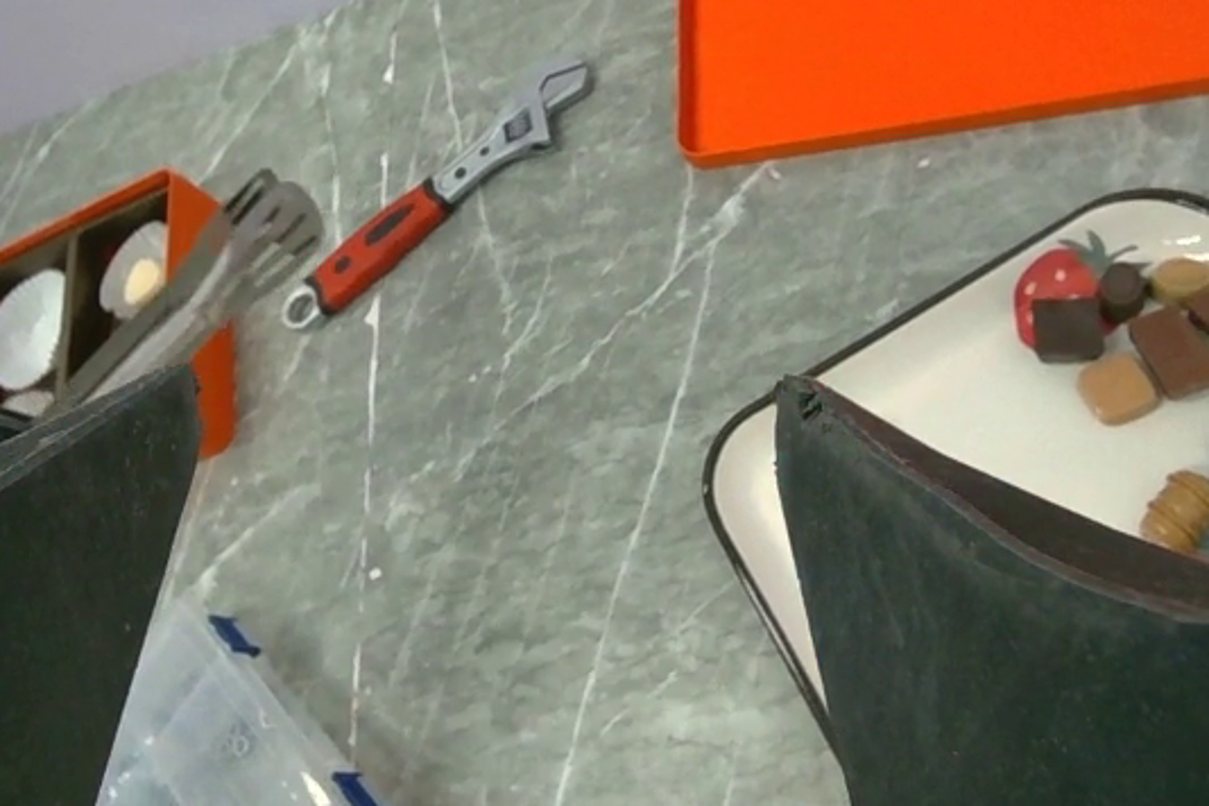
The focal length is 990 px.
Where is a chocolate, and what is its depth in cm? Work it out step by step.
Position in the image: (1173, 354)
Endpoints: (1153, 310), (1198, 392)
Size in pixels = √((1198 − 1153)² + (392 − 310)²) = 94 px
True size ≈ 3.7 cm
Distance = focal length × true size ÷ size in pixels = 990 × 3.7 ÷ 94 = 39.0 cm
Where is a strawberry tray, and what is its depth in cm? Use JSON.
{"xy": [942, 388], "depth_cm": 45.5}
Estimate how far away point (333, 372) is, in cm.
62.1
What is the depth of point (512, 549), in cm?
51.7
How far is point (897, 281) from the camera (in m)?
0.490
